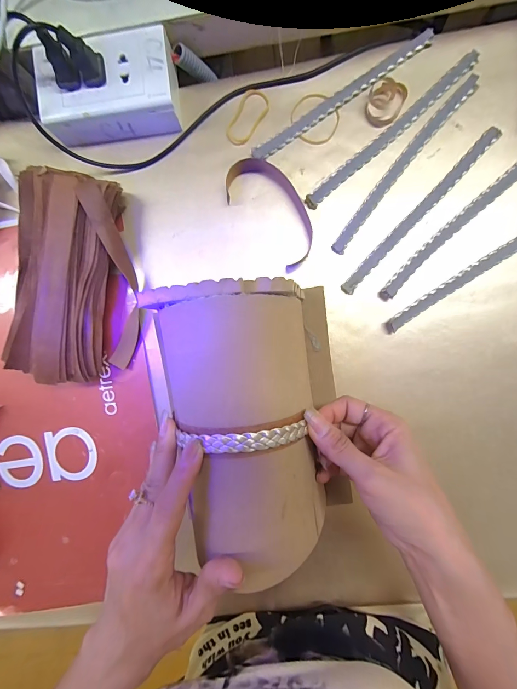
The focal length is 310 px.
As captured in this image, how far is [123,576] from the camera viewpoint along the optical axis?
18.8 cm

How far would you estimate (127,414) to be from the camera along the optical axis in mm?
322

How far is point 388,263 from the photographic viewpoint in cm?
29.5

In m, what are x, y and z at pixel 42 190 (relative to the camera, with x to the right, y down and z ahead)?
(-0.187, -0.133, 0.271)

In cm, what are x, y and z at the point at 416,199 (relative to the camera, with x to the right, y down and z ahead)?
(14.7, -13.5, 29.2)

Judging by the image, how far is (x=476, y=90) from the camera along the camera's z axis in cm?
28.2

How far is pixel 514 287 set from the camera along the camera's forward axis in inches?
11.20

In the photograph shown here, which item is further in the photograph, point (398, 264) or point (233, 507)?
point (398, 264)

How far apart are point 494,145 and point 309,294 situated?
8.35 inches

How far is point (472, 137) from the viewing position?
0.286 meters

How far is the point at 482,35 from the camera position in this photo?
0.281m

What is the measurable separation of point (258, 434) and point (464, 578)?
157mm

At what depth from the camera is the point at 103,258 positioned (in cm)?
28.9

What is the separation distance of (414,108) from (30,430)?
49.2cm

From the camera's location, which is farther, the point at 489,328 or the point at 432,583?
the point at 489,328

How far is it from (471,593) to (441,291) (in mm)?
229

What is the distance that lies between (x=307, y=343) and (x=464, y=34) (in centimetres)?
31.3

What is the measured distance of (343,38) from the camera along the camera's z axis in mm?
290

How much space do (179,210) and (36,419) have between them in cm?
26.2

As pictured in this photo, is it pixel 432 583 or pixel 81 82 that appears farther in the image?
pixel 81 82

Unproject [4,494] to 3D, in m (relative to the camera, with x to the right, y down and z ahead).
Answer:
(-0.272, 0.161, 0.336)
